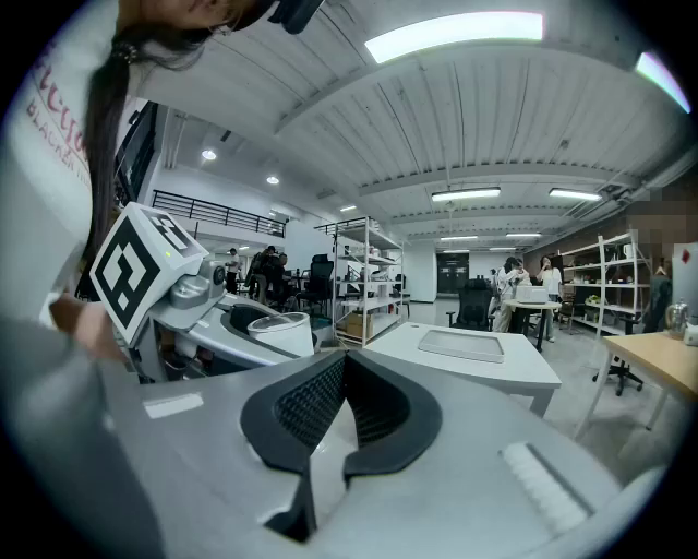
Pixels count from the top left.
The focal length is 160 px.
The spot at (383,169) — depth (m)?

Around 1.89 metres

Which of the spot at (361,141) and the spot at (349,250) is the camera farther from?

The spot at (349,250)

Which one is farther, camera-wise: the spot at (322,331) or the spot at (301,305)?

The spot at (301,305)

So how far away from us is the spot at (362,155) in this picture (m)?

Around 1.64 metres

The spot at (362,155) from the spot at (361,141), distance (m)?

Around 0.23 metres

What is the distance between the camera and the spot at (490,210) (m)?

Around 2.45 metres

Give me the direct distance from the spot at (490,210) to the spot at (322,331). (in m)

Around 3.59 metres

